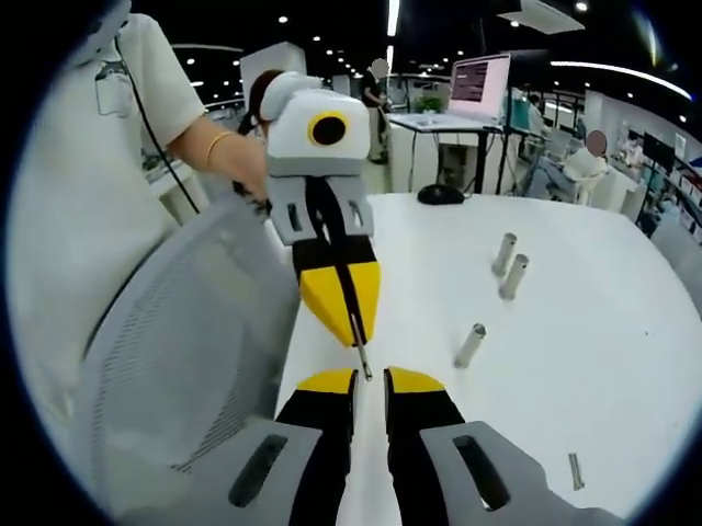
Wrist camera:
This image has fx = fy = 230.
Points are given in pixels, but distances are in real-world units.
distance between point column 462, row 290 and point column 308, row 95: 281 mm
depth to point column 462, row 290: 291 mm
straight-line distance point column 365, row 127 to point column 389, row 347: 210 mm
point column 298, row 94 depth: 119 mm
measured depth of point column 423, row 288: 301 mm
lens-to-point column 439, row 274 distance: 319 mm
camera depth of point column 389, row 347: 239 mm
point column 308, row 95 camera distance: 117 mm
